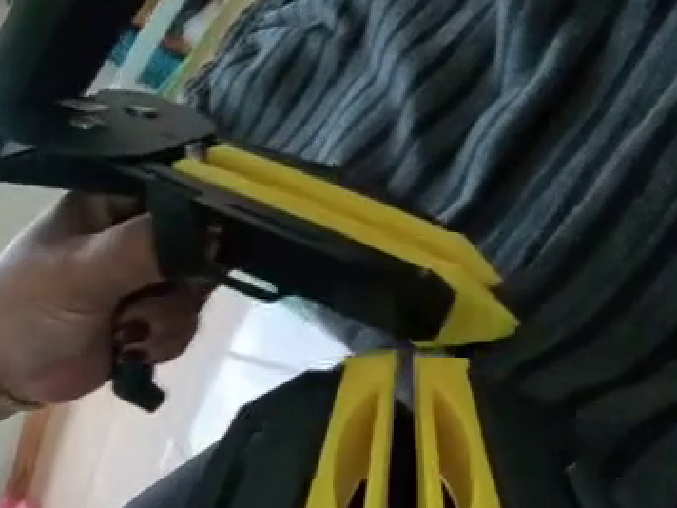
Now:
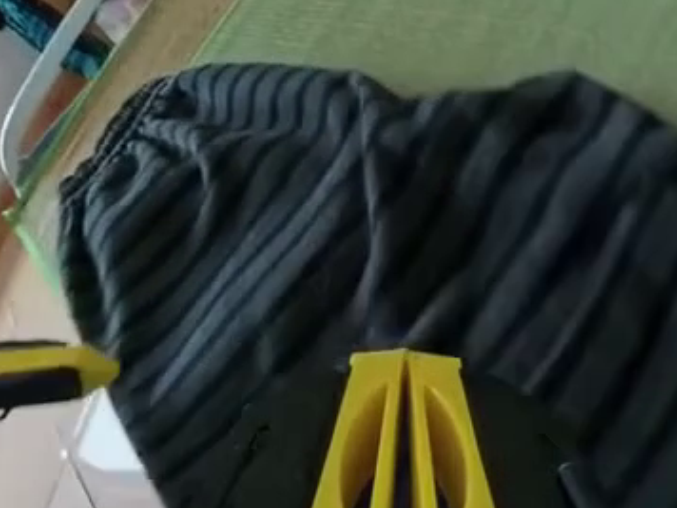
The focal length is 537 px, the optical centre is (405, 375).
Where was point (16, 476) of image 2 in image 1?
[121, 472]
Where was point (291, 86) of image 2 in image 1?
out of view
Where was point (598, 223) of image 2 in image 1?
out of view
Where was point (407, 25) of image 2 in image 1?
out of view
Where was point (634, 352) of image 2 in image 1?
out of view
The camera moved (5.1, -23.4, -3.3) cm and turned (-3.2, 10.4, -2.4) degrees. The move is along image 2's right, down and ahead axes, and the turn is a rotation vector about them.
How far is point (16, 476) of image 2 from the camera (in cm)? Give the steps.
Match in image 1: (121, 472)
Lens distortion: too large to triangulate
Depth ≈ 251.4 cm
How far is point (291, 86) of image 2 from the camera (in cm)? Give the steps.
Match in image 1: out of view, so can't triangulate
Depth ≈ 52.2 cm
